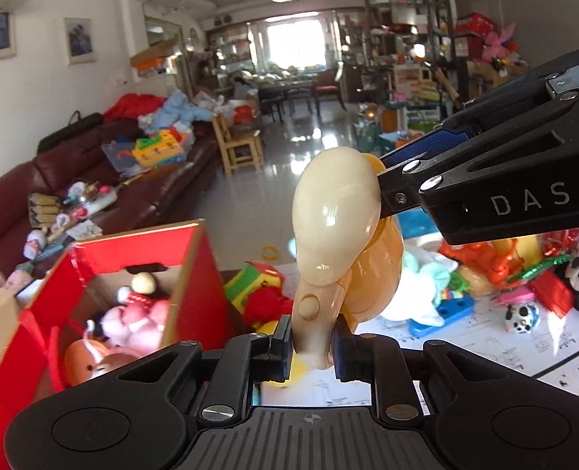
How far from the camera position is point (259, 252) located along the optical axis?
5.706ft

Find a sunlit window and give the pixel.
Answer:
(294,40)

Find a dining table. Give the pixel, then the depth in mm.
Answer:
[284,87], 4669 mm

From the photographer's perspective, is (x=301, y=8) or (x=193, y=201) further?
(x=301, y=8)

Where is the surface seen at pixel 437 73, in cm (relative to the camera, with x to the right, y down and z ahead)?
(111.7, -127.0, 199.5)

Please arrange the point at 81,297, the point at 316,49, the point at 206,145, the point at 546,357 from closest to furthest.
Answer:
the point at 546,357, the point at 81,297, the point at 206,145, the point at 316,49

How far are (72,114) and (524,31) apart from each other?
3.713 m

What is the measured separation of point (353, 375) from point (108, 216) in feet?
5.169

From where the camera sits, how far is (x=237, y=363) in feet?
0.271

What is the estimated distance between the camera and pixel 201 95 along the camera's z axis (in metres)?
3.147

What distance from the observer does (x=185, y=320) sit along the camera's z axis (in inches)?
13.02

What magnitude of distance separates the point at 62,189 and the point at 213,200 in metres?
1.228

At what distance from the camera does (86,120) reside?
1974 millimetres

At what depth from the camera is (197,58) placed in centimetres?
453.5

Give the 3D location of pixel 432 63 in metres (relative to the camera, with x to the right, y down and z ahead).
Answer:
(1.512, -1.895, 2.778)

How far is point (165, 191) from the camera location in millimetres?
1760

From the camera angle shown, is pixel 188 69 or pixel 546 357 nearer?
pixel 546 357

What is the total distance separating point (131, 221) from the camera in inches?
54.61

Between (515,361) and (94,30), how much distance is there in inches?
139.57
